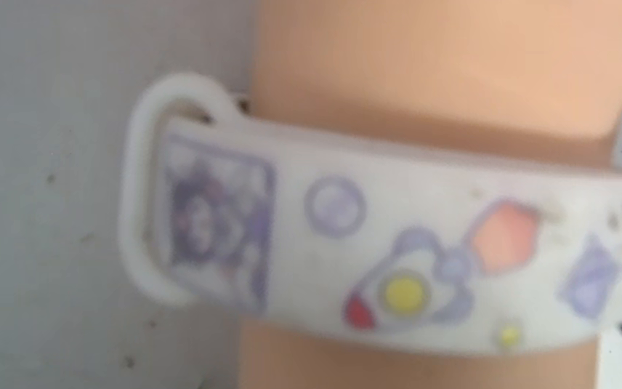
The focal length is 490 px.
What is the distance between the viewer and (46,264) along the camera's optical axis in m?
0.081

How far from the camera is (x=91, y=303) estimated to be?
3.34 inches

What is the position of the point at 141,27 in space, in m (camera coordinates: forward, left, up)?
(0.079, 0.025, 0.024)

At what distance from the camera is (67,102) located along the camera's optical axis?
7.7cm

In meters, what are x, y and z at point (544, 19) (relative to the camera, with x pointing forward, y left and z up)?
(0.046, -0.024, 0.017)

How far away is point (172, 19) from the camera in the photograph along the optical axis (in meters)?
0.080

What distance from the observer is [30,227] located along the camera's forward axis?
79mm

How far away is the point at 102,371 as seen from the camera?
8.8 centimetres

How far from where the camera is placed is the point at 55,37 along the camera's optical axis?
0.074 metres

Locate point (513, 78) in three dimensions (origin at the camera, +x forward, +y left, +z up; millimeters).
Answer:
(46, -21, 11)

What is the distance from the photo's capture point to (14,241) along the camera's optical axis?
0.256ft

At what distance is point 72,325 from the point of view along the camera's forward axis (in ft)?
0.277
